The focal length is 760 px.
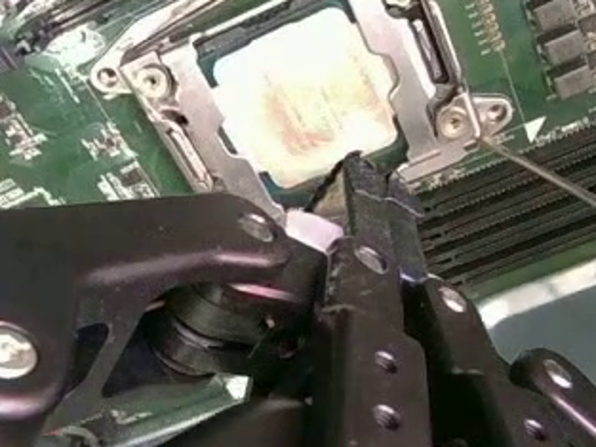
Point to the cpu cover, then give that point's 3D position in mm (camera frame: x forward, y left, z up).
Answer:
(410,23), at (197, -29, 52)

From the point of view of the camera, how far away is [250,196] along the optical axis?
0.222 meters

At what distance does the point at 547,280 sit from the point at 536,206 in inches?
1.17

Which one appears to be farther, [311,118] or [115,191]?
[115,191]

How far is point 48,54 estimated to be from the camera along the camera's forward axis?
0.206 metres

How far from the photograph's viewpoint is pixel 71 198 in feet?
0.755

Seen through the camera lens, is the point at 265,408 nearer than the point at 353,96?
Yes

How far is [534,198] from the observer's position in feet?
0.750

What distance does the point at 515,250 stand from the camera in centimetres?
23.9

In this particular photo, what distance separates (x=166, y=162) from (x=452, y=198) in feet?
0.281

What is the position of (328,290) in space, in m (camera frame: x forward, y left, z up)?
(0.109, -0.004, -0.010)

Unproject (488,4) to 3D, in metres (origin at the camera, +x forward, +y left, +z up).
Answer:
(0.200, -0.050, 0.058)

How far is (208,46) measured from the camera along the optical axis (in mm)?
200

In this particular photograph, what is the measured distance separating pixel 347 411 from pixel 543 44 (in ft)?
0.501

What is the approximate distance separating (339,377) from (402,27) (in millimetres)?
133

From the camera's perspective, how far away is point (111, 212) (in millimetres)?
97

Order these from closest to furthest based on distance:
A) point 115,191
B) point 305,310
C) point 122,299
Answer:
point 122,299, point 305,310, point 115,191

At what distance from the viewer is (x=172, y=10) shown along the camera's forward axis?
0.198 metres
